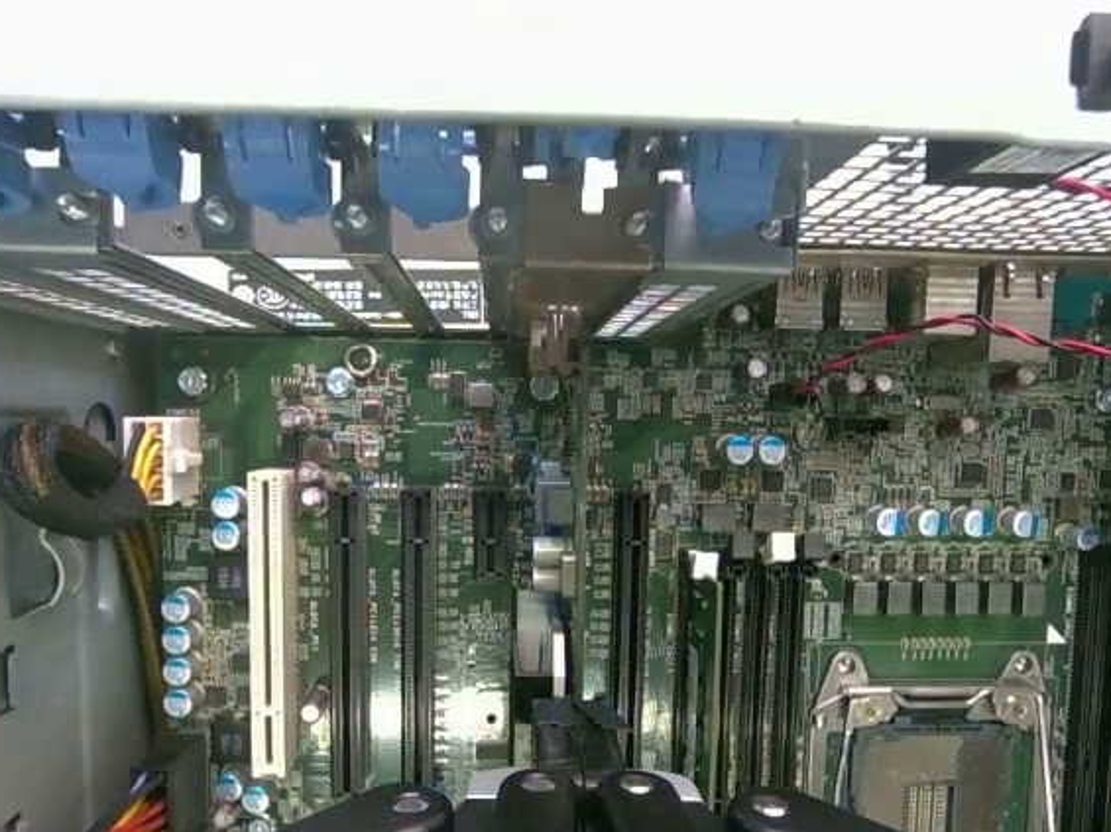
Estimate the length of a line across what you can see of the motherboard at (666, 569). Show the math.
True size ≈ 27.2 cm
Edge pixels: (166, 546), (1076, 589)
Size in pixels = √((1076 − 166)² + (589 − 546)²) = 911 px
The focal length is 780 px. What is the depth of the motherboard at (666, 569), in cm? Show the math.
Depth = focal length × true size / size in pixels = 780 × 27.2 / 911 = 23.3 cm
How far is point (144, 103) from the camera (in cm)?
7.2
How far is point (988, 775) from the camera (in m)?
0.236
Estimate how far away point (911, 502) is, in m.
0.231
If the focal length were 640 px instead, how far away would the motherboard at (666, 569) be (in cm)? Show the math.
Depth = focal length × true size / size in pixels = 640 × 27.2 / 911 = 19.1 cm
